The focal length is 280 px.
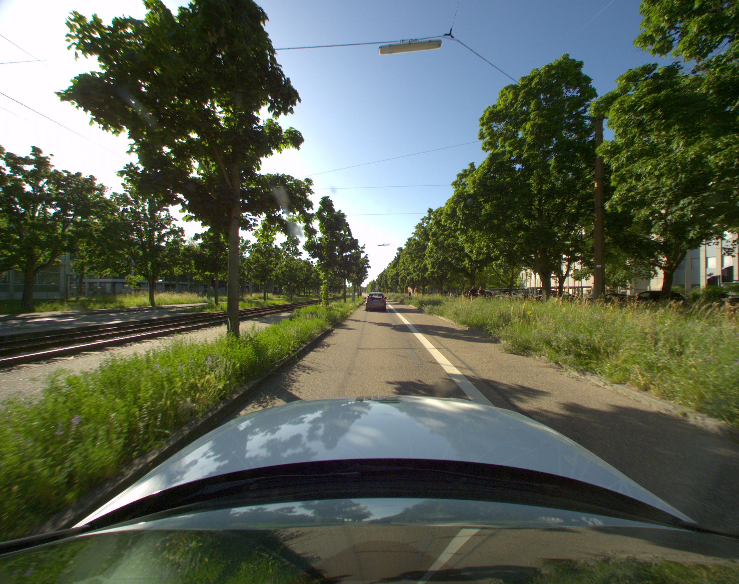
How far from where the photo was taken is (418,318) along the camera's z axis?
15.9 meters

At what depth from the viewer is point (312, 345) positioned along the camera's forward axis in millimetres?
8097

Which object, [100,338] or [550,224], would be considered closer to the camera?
[100,338]

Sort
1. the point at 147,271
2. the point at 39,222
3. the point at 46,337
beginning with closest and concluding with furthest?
the point at 46,337 < the point at 39,222 < the point at 147,271

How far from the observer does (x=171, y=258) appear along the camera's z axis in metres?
33.3

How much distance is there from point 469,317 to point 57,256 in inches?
1287

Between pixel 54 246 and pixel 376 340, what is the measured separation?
91.0 ft

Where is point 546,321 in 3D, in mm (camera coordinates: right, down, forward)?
(4632, 836, 7432)

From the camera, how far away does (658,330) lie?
548 centimetres

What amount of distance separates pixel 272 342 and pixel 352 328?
20.6 feet

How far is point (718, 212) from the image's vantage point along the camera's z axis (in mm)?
8100

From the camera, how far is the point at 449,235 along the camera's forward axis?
99.2 ft

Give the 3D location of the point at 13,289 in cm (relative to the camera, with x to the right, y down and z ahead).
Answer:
(-3905, -5, 2989)

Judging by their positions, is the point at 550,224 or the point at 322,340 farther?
the point at 550,224

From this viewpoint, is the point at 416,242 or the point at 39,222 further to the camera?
the point at 416,242

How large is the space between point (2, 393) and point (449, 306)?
15.4 meters

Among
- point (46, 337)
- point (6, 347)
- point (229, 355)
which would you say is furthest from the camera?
point (46, 337)

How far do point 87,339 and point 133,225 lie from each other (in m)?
27.7

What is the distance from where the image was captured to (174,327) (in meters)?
13.6

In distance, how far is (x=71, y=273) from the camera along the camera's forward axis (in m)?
38.3

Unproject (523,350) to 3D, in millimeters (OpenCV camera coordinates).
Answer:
(3558, 1419, 6635)

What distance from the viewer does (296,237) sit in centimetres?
908

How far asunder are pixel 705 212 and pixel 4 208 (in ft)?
133
